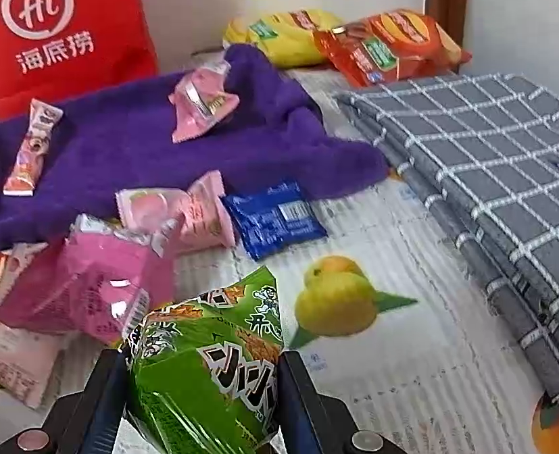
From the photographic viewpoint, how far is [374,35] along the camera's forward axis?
45.0 cm

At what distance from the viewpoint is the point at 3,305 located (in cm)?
20.7

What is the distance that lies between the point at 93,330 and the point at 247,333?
0.440 feet

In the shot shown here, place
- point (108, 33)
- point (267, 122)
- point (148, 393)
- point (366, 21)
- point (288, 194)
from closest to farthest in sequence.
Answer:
point (148, 393), point (288, 194), point (267, 122), point (108, 33), point (366, 21)

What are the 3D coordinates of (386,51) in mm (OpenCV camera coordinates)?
(130, -202, 444)

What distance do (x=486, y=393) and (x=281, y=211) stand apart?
17.9 cm

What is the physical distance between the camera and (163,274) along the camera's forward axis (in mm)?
229

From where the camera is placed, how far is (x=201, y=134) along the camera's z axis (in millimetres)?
391

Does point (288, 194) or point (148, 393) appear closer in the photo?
point (148, 393)

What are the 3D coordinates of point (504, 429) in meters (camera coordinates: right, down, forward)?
(0.132, 0.107, 0.189)

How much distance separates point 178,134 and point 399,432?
32.1 centimetres

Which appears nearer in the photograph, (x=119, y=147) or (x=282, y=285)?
(x=282, y=285)

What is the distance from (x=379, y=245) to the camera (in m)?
0.287

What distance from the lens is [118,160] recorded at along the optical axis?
0.370 meters

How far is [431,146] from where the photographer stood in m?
0.316

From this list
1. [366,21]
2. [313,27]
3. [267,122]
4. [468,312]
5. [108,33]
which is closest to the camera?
[468,312]

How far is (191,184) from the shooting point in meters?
0.291

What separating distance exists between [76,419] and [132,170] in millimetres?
308

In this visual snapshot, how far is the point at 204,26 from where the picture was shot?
0.560 m

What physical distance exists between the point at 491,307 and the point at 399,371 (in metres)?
0.081

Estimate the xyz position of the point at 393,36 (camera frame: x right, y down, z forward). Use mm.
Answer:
(145, -229, 456)

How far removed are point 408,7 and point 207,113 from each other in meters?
0.477

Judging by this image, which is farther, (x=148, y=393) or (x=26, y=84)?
(x=26, y=84)
